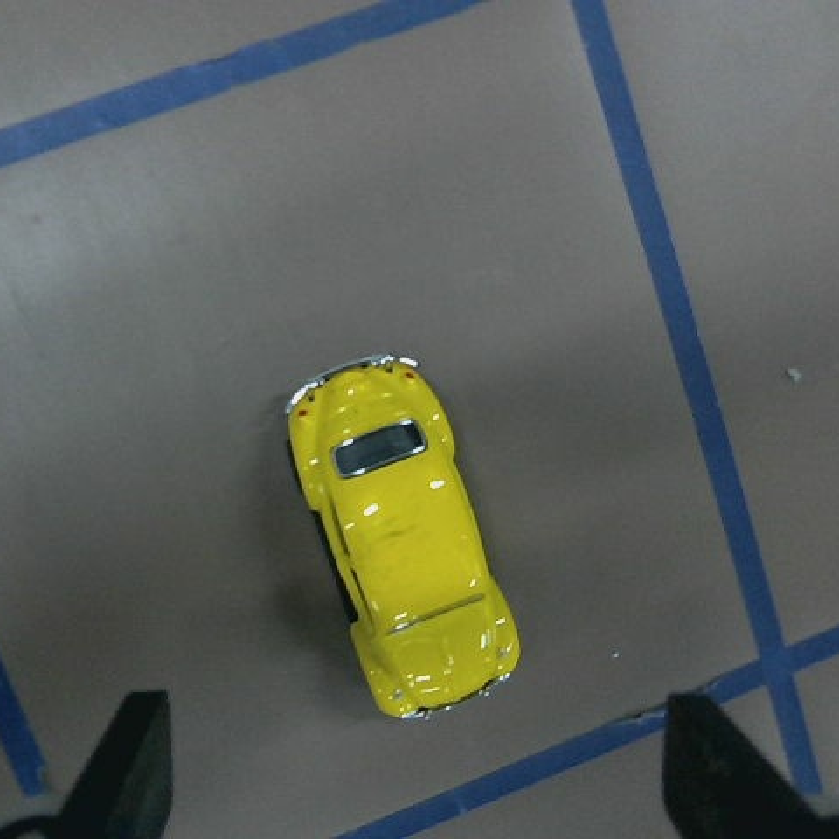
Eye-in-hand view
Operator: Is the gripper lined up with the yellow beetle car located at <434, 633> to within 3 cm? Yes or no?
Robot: Yes.
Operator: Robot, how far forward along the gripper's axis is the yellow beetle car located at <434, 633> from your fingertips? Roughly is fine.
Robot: Estimated 6 cm.
